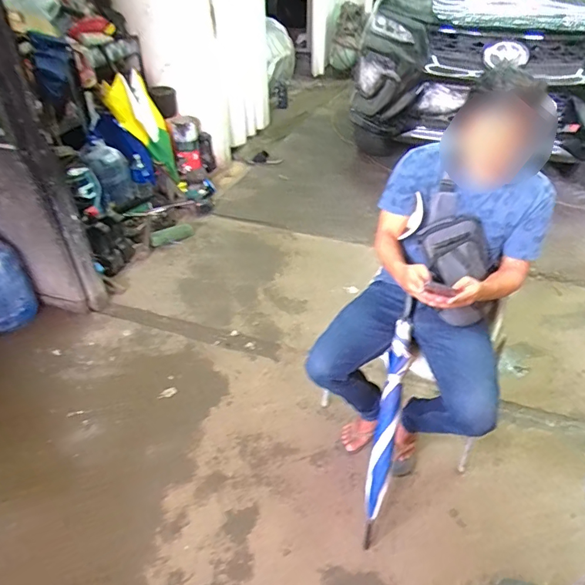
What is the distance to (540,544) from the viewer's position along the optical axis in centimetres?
130.3

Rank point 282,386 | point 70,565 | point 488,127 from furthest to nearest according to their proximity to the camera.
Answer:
point 282,386
point 70,565
point 488,127

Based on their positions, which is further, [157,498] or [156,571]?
[157,498]

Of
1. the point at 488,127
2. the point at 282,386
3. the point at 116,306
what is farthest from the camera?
the point at 116,306

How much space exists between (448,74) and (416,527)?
7.727ft

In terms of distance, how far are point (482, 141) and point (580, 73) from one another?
5.302 ft

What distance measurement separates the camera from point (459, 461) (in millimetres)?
1462

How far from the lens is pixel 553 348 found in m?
1.877

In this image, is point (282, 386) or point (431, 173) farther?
point (282, 386)

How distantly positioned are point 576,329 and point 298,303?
4.119 feet

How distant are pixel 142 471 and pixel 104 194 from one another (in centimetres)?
175.7

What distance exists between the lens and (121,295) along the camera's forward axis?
6.971 ft

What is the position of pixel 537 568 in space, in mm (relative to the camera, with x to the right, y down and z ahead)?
(695, 783, 1252)

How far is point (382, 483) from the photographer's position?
1.261 metres

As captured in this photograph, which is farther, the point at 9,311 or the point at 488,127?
the point at 9,311

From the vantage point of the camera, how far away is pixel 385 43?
2.497 m

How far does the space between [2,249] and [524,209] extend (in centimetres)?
191.0

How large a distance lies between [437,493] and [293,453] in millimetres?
479

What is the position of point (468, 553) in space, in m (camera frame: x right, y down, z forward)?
(0.510, 0.754, 1.276)

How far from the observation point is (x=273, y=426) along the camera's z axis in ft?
5.272

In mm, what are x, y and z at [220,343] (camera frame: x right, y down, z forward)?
(-312, 220, 1917)

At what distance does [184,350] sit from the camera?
1878 millimetres

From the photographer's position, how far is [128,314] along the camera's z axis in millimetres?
2033
